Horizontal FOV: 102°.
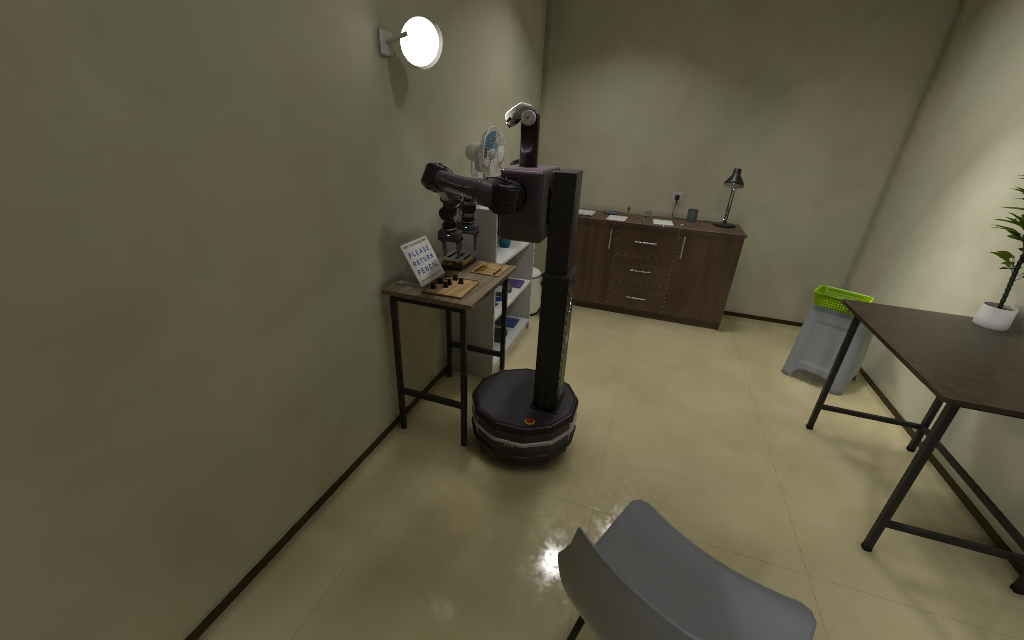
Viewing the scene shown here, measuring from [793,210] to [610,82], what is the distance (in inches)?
69.51

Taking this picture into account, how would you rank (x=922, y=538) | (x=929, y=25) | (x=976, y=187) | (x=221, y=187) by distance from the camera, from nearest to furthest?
(x=221, y=187) → (x=922, y=538) → (x=976, y=187) → (x=929, y=25)

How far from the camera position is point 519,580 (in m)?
1.474

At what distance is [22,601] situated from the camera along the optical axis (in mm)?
859

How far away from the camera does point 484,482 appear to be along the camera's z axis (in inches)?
73.54

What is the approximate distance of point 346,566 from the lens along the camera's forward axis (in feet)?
4.893

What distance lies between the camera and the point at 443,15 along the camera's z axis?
1934 mm

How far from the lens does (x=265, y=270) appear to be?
4.165 feet

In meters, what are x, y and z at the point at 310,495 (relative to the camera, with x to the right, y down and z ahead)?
(-0.802, 0.699, 1.652)

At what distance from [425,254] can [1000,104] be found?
3.003 meters

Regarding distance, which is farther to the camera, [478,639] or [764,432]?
[764,432]

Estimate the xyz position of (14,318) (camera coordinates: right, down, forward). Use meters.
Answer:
(-0.928, -0.003, 0.774)

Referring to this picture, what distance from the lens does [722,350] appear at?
3113 mm

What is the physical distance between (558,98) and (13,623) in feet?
12.787

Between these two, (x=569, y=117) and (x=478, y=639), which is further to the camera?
(x=569, y=117)

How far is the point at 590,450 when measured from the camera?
208.4cm

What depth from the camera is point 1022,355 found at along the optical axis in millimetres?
1591

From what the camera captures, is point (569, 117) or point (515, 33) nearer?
point (515, 33)

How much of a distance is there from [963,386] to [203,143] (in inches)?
93.40

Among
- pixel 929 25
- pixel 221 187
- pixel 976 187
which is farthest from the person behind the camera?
pixel 929 25

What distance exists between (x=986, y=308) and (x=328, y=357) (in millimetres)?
2787

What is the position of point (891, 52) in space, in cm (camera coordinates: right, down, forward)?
(250.5, -176.6, 273.9)

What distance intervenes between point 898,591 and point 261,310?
2404 mm
